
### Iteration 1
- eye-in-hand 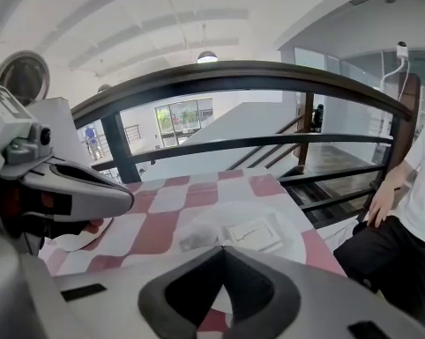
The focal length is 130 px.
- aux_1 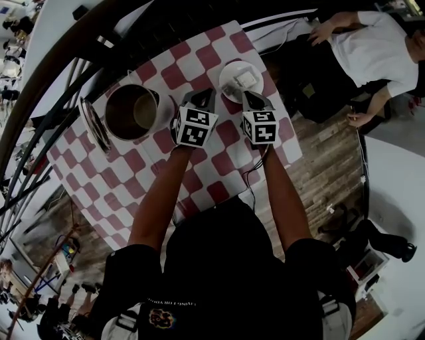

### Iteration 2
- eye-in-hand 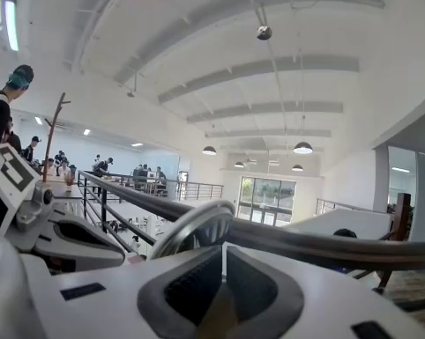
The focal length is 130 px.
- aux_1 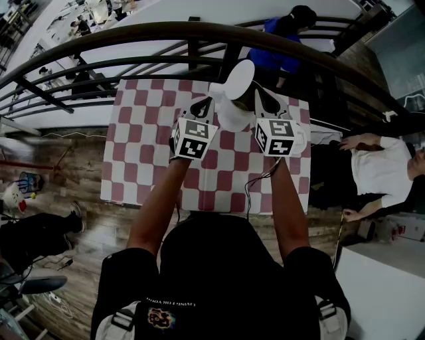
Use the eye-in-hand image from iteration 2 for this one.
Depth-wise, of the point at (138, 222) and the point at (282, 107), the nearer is the point at (282, 107).
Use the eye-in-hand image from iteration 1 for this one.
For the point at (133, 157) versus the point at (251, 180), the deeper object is the point at (133, 157).
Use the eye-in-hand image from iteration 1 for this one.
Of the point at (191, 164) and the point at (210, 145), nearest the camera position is the point at (210, 145).
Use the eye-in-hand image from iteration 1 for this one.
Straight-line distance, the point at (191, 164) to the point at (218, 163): 424 mm.
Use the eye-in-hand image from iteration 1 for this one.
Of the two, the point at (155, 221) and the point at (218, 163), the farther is the point at (218, 163).
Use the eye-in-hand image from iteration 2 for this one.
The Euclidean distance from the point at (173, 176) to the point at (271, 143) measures 4715 mm.
